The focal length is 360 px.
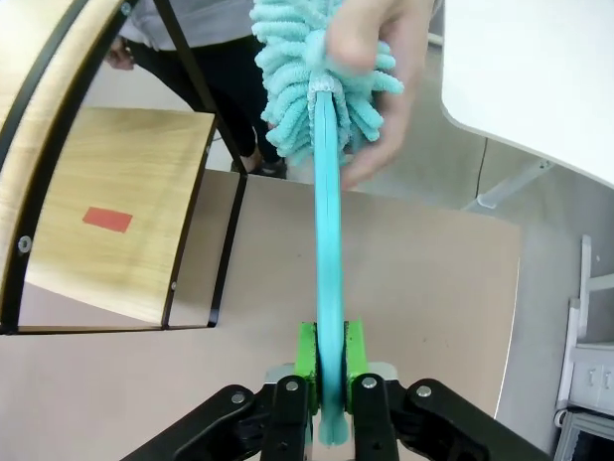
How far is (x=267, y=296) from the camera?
44.1 centimetres

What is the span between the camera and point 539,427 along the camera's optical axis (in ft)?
3.861

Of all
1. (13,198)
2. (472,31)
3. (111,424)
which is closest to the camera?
(13,198)

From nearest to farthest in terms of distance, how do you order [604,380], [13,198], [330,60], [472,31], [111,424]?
[13,198] → [330,60] → [111,424] → [472,31] → [604,380]

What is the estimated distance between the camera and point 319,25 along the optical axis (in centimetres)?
15.5

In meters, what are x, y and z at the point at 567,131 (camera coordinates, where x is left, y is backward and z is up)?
(-0.465, -0.503, 0.179)

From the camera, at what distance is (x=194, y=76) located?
267 millimetres

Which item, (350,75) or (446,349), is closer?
(350,75)

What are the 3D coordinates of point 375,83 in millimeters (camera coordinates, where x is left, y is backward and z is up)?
(-33, -162, 71)

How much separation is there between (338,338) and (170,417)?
0.398 meters

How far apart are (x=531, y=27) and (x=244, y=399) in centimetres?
83.2

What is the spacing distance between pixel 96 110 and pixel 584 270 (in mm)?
1831

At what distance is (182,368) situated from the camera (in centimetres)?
42.2

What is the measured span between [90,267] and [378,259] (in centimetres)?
33.2

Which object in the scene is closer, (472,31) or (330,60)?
(330,60)

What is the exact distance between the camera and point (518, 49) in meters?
0.547

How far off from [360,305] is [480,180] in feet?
4.089

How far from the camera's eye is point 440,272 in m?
0.445

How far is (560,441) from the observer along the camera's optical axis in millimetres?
1093

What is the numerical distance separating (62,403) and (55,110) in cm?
49.6

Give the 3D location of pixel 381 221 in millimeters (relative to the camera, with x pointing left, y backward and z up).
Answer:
(-97, -462, 12)

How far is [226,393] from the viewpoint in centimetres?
10.0

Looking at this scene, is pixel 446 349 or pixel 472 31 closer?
pixel 446 349
